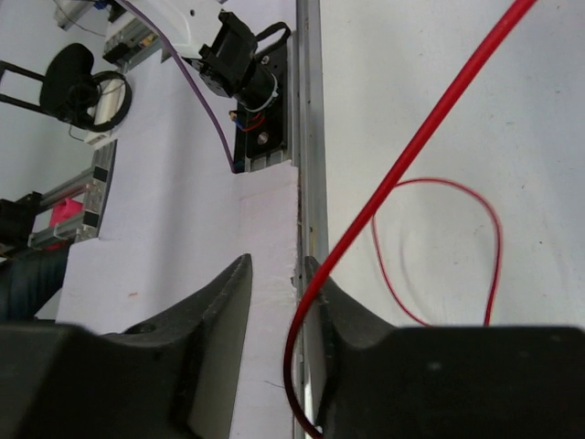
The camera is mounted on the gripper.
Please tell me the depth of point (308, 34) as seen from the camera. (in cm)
Maybe 55.7 cm.

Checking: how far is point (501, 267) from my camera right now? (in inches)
Point (501, 267) sits about 12.1 in away.

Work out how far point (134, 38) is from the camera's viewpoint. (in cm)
90.5 cm.

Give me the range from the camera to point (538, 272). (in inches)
Point (538, 272) sits about 11.5 in away.

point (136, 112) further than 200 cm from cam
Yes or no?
No.

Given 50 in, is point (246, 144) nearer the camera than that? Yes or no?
Yes.

